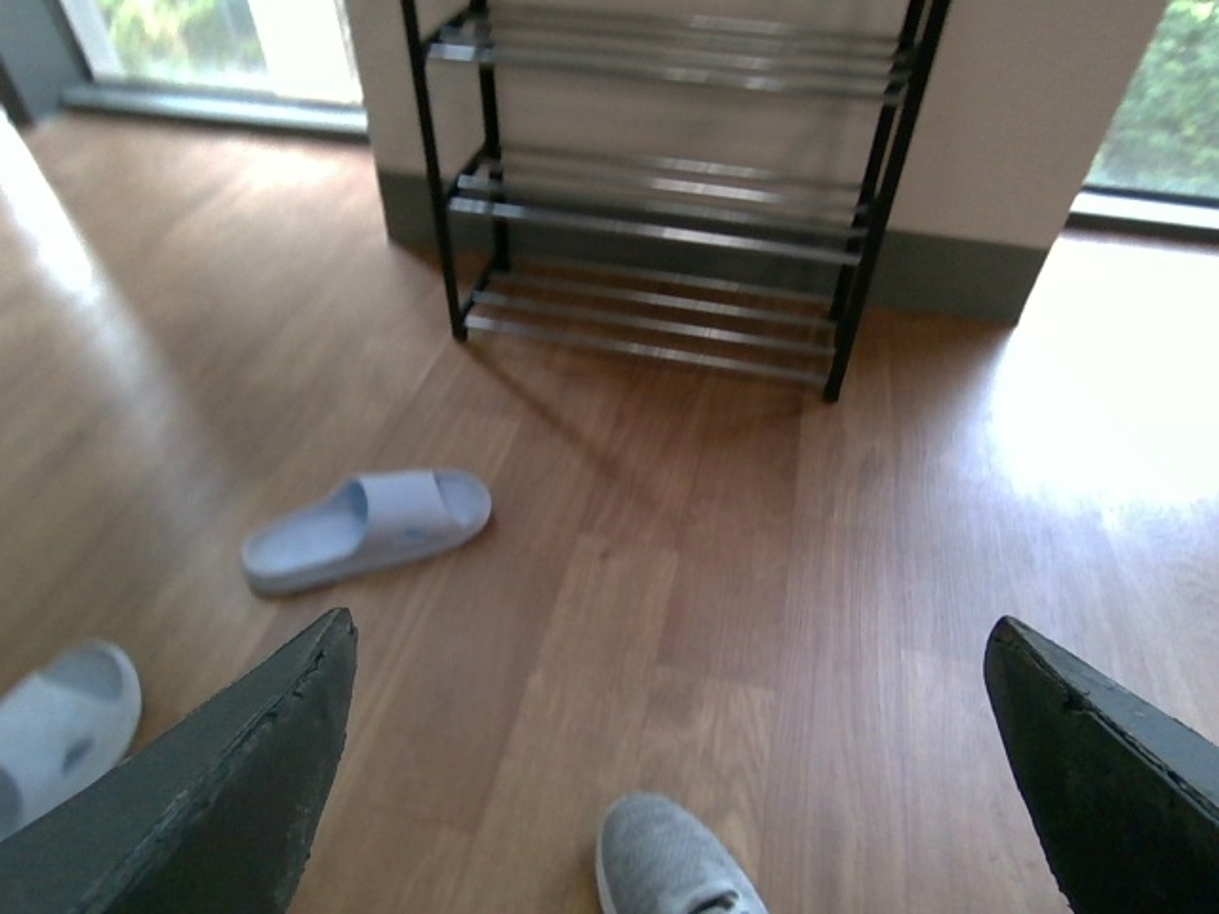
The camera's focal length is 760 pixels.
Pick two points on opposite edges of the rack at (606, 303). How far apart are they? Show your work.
Actual size ≈ 52.3 cm
Opposite edges: (431, 200), (892, 200)
Size in the image = 892 − 431 = 461 px
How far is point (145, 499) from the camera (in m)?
0.789
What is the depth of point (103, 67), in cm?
152.7
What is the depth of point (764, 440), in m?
0.852
